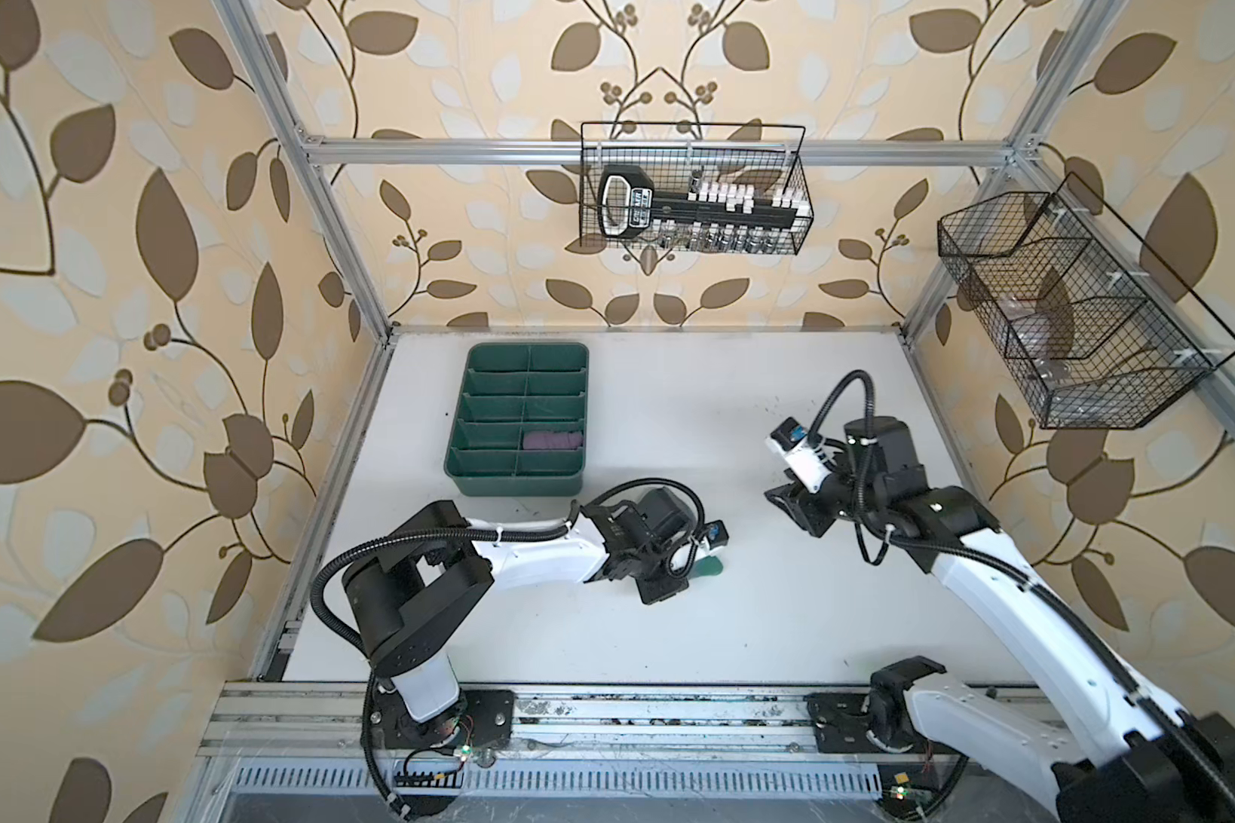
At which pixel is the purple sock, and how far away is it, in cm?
(536, 439), 98.2 cm
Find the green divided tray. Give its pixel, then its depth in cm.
(519, 430), 98.2 cm
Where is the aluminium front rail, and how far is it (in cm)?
(247, 720), 76.6 cm
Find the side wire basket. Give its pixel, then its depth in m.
(1092, 331), 0.747 m
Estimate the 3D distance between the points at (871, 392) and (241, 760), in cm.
90.8
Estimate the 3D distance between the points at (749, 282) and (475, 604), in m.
0.906
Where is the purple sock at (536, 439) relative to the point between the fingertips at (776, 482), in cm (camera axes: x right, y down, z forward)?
-37.1, -4.5, 18.1
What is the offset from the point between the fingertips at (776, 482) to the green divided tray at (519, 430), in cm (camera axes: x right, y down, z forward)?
-40.2, -6.1, 18.1
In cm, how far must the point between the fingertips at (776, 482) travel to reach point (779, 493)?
8.3
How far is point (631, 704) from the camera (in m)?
0.775
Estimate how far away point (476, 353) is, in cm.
108.1
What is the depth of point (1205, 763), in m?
0.371
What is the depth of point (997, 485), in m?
0.999
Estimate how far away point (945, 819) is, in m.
0.685
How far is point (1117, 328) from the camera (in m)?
0.714
